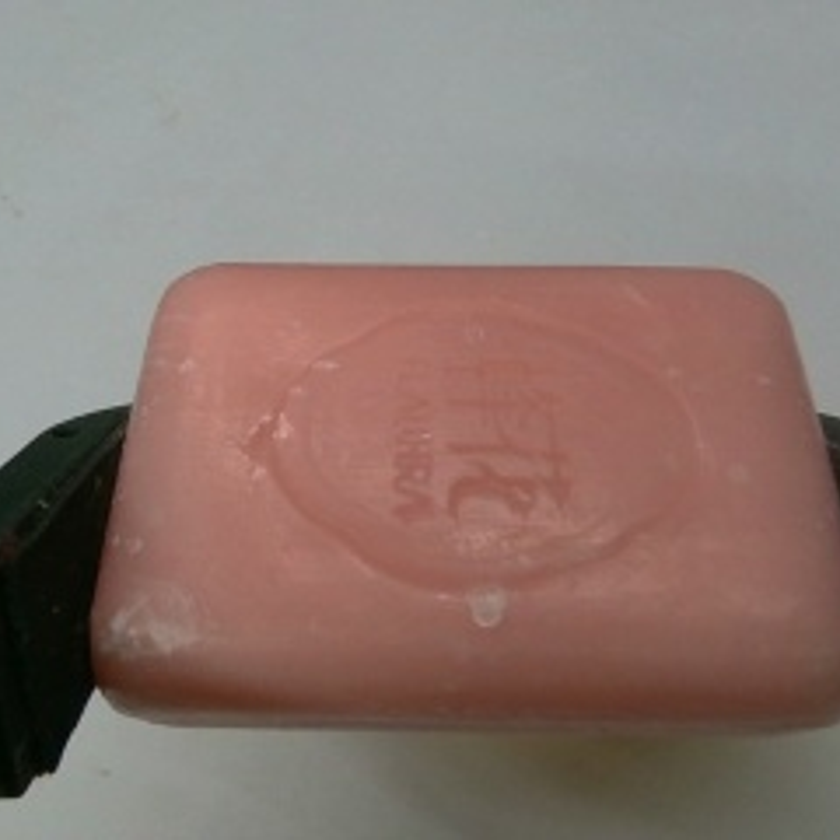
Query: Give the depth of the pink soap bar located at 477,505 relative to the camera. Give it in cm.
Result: 7.5 centimeters.
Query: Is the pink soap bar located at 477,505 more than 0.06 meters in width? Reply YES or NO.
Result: NO.
